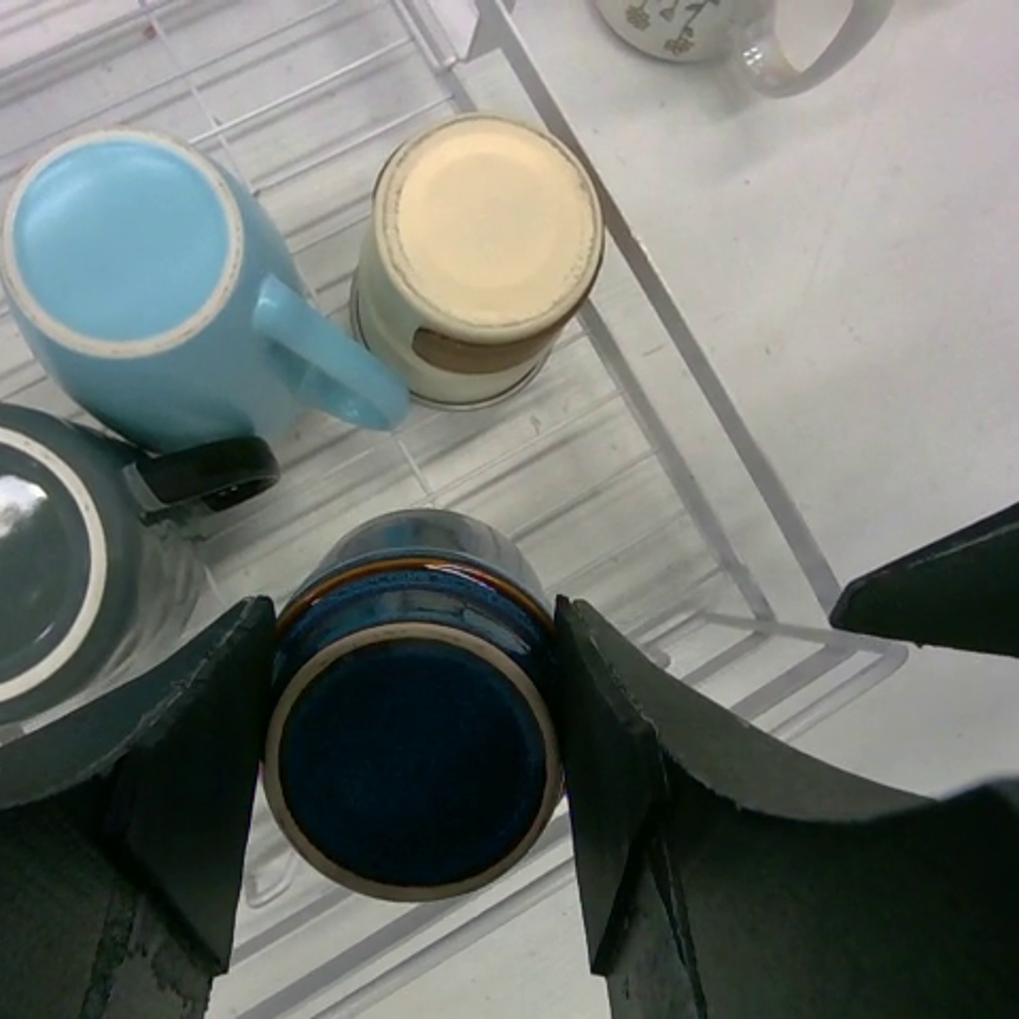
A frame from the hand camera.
> Please state which is smaller in reality, the small dark blue cup at (x=412, y=769) or the light blue cup at (x=153, y=287). Format: JSON
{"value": "small dark blue cup"}
> Say whether the small dark blue cup at (x=412, y=769) appears up or down from the tan cup at (x=482, y=245) in the image. Format: JSON
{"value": "down"}
> In the frame, is the small dark blue cup at (x=412, y=769) to the right or to the left of the light blue cup at (x=153, y=287)? Format: JSON
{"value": "right"}
> what move in the camera's directions, left/right, up/down and forward/back, gets the tan cup at (x=482, y=245) to where the light blue cup at (x=153, y=287) is? [centimeters] Round it. Positive means right and down and forward. Format: JSON
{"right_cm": -8, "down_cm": 2, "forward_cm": -3}
> With the camera as the reference point, is the tan cup at (x=482, y=245) farther or closer than the small dark blue cup at (x=412, y=769)? Format: JSON
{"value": "farther"}
